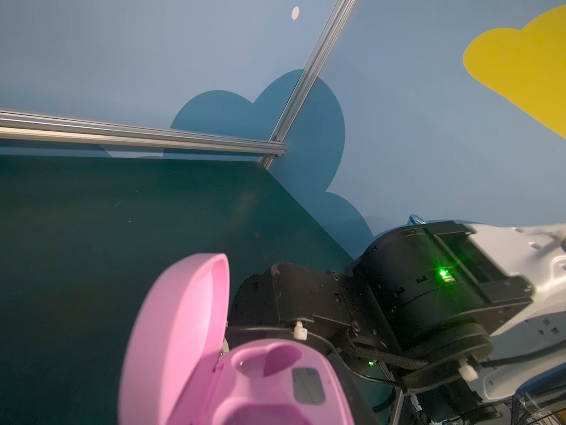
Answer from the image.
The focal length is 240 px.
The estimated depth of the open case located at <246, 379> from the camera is 7.2 cm.
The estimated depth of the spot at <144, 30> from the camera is 44.0 cm.
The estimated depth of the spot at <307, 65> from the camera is 78.0 cm.
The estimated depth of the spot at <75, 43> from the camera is 38.4 cm.
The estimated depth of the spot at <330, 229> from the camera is 85.1 cm.
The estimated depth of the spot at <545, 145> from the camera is 56.5 cm.
